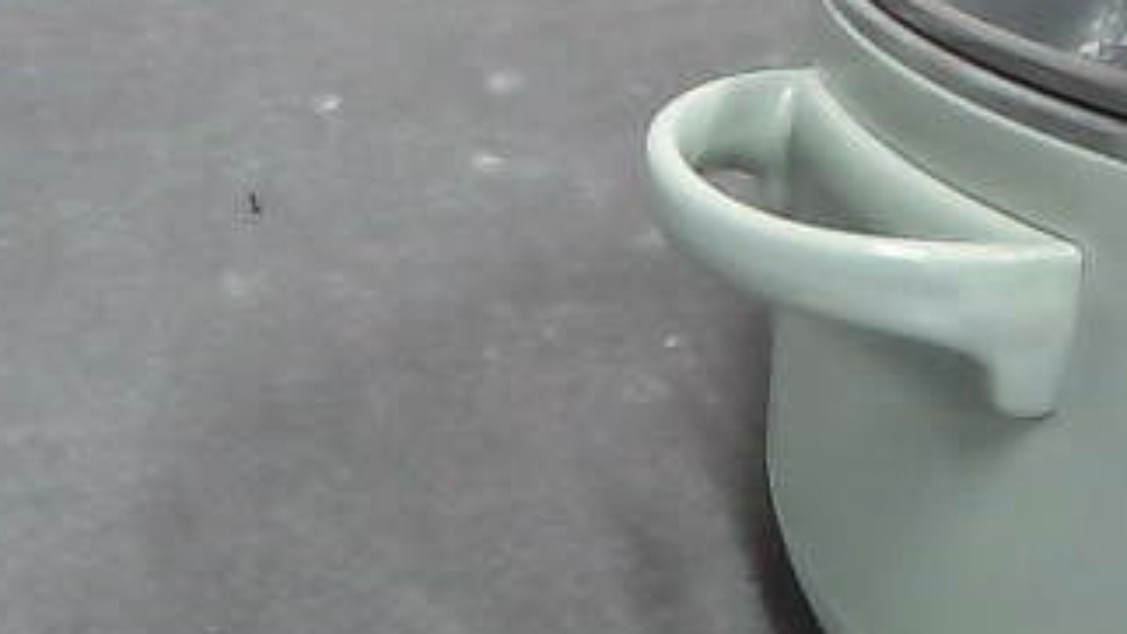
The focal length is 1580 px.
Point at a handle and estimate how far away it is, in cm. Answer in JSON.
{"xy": [992, 292], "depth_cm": 20.8}
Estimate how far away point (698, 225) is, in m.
0.223
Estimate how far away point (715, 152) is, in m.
0.248
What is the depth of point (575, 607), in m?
0.335
